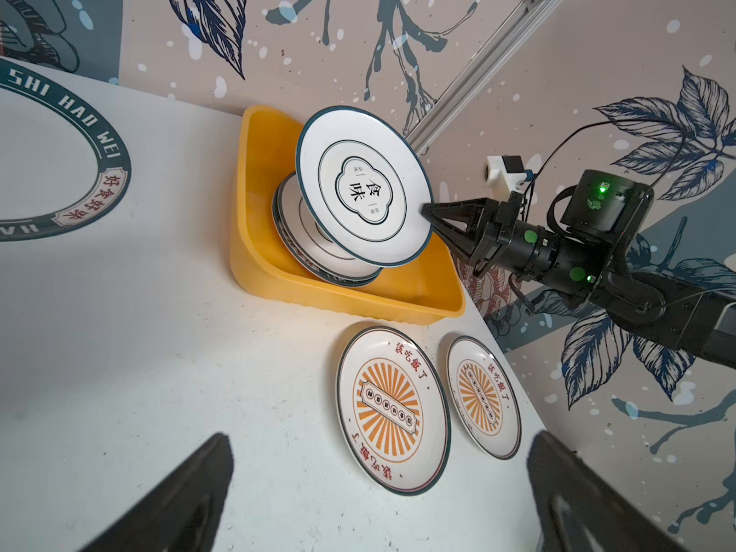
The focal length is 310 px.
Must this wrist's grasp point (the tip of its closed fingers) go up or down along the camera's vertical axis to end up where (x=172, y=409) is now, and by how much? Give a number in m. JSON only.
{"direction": "down", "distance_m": 0.049}

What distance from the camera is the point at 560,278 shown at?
33.5cm

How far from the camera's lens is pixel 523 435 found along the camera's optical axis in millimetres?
536

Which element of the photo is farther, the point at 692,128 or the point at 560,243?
the point at 692,128

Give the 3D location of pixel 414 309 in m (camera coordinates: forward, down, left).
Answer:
(0.392, 0.039, -0.059)

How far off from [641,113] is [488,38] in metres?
0.307

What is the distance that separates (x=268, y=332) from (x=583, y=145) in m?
0.601

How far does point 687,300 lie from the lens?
0.878 ft

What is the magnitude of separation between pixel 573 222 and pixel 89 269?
0.453 meters

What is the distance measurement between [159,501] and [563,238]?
386 mm

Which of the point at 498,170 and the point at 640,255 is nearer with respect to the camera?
the point at 498,170

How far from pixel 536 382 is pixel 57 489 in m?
0.727

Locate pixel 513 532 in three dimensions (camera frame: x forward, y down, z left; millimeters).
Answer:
(415, 322, -195)

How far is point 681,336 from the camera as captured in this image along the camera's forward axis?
0.268 meters

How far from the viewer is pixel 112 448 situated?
0.721 feet

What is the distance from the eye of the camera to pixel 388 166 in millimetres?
377

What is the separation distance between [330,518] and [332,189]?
0.292m

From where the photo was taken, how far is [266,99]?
493 mm

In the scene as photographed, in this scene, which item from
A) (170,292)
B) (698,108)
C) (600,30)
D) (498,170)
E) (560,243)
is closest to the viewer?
(170,292)

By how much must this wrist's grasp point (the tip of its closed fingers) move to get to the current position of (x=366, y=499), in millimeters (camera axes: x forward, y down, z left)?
(218, 159, 4)

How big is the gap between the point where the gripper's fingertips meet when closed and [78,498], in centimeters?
22.4

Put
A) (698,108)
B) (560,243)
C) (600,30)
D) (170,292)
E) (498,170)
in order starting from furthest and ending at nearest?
(600,30) → (698,108) → (498,170) → (560,243) → (170,292)

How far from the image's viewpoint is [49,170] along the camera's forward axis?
0.892 feet

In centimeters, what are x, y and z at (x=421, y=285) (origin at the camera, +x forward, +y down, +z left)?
(54.5, 1.5, -9.4)

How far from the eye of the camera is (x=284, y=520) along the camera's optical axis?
10.27 inches

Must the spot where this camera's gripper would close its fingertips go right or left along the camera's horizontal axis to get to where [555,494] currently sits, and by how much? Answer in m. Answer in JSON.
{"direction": "right", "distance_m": 0.047}

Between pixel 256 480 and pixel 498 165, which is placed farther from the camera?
pixel 498 165
